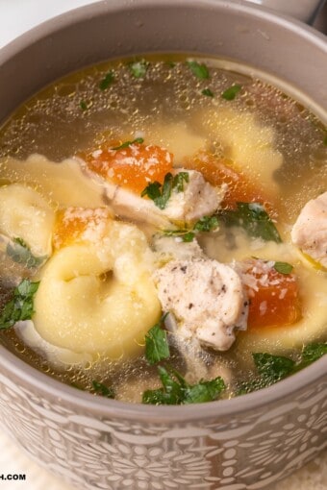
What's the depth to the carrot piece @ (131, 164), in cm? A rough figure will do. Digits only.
34
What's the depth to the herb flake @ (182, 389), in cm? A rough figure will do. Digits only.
30
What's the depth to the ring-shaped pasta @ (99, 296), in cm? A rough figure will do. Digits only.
32
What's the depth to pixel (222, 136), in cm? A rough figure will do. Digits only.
35
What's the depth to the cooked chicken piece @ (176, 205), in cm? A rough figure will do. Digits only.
33
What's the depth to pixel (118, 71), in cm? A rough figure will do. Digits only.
37
